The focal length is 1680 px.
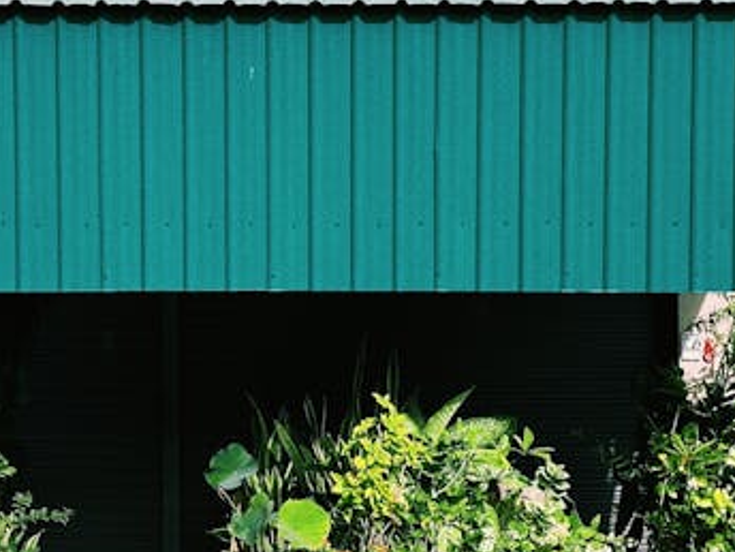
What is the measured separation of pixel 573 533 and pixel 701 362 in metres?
2.16

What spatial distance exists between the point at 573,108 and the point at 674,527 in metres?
2.34

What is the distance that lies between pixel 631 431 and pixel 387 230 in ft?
8.88

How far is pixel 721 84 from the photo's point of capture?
29.6 ft

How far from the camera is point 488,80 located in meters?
9.06

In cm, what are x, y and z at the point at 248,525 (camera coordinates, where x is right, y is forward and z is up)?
(-65, 915, -136)

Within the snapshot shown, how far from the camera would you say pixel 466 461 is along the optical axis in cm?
904

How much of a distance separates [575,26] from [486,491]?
99.9 inches

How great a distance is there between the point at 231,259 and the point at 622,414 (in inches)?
125

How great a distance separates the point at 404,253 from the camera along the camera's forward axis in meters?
9.11

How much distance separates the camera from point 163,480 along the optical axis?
10860 mm

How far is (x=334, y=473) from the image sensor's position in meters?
9.38

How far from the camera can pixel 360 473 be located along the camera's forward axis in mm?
9037

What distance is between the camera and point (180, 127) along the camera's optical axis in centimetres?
906

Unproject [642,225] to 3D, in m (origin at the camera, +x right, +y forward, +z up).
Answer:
(1.47, 9.09, 0.27)

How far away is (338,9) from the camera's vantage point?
9.00m

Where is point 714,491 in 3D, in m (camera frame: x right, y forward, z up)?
(1.82, 8.89, -1.13)

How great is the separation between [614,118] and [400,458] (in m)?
2.15
